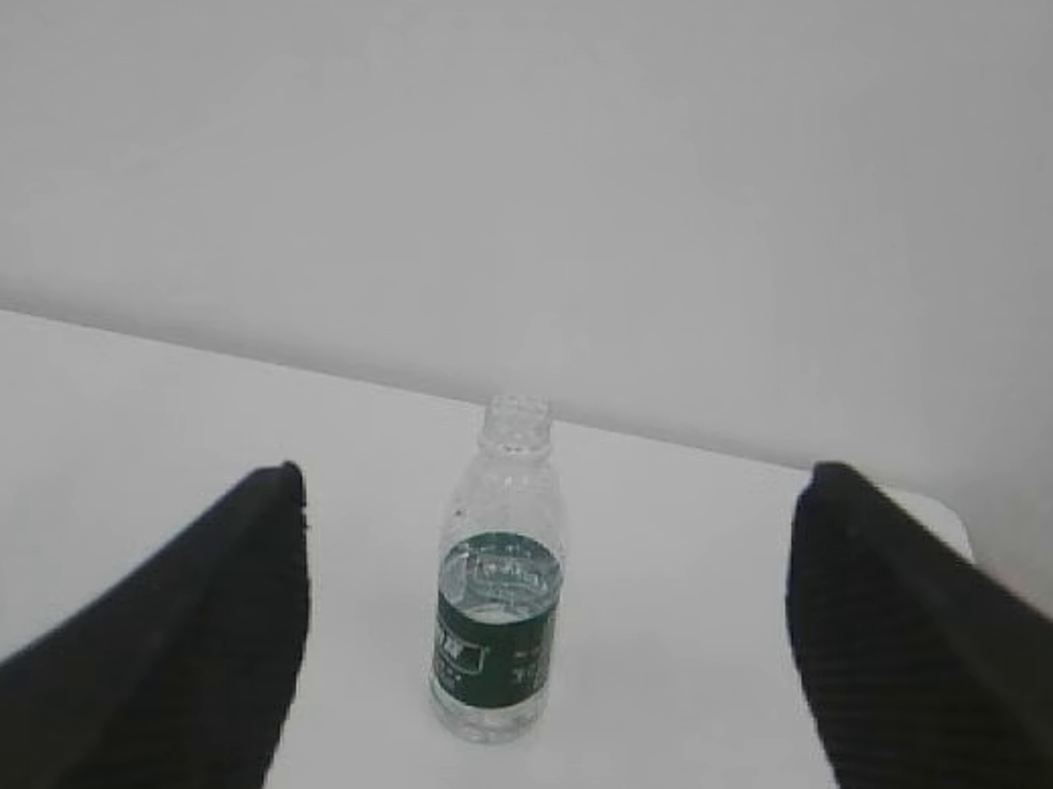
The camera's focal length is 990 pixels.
The real-world width of the bottle @ column 502, row 554 is close to 2.0 inches.
The maximum extent of the bottle @ column 502, row 554 is roughly 6.3 inches.
The estimated depth of the bottle @ column 502, row 554 from the camera is 16.1 inches.
